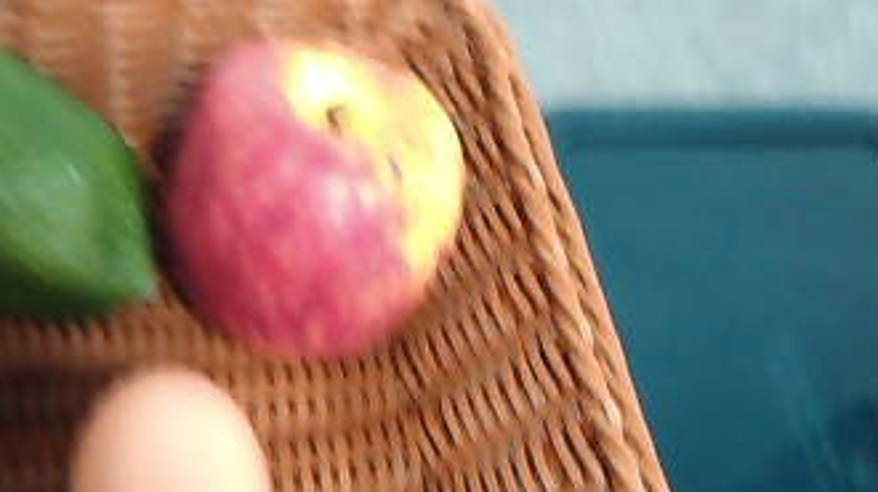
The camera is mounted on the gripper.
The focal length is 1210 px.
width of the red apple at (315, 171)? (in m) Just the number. 0.067
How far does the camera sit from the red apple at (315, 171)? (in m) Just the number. 0.266
